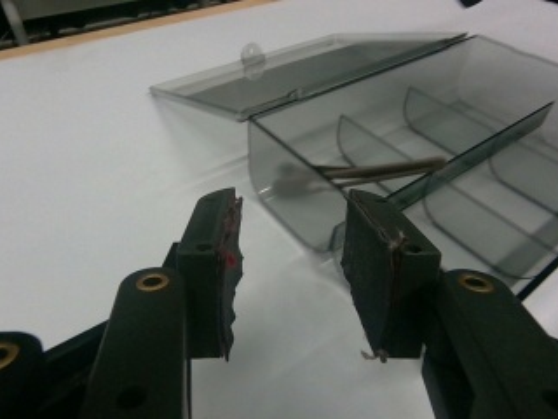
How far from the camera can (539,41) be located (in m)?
0.375

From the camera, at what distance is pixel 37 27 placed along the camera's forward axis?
1.621 metres

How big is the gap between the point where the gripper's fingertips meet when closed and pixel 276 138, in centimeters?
5.6

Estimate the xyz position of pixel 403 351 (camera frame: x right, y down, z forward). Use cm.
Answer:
(2.4, 2.8, 7.5)

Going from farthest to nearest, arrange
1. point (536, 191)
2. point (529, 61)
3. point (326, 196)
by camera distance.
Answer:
point (529, 61)
point (536, 191)
point (326, 196)

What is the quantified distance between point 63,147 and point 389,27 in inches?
12.75

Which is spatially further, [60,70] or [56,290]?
[60,70]

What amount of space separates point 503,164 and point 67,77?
0.301m

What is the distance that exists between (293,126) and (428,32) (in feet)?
0.871

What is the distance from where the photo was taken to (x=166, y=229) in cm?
18.0

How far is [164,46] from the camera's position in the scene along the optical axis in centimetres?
32.5

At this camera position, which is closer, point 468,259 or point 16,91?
point 468,259

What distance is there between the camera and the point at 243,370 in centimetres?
13.6

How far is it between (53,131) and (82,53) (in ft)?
0.379

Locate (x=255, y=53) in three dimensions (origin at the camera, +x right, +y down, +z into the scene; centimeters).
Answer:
(-2.0, -12.6, 30.6)

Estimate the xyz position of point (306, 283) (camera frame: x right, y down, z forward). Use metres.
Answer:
(0.011, 0.032, 0.163)

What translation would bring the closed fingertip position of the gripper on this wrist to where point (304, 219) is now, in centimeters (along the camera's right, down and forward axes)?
(0.8, 0.2, 5.6)

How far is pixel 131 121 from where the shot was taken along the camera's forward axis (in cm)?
24.3

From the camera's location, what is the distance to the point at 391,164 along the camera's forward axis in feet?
0.589

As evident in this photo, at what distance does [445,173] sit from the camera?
19.3 cm

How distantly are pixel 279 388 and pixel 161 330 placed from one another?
0.092 m

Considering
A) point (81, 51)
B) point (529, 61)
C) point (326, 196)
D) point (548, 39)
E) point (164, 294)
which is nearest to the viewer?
point (164, 294)

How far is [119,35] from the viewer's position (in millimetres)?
338

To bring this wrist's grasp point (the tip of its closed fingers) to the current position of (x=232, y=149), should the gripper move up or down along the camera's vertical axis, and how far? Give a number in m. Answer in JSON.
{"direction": "up", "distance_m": 0.038}

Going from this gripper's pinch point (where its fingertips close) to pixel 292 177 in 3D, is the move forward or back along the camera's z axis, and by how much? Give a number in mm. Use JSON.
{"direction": "forward", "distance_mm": 48}

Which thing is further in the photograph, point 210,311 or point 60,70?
point 60,70

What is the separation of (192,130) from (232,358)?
15.1cm
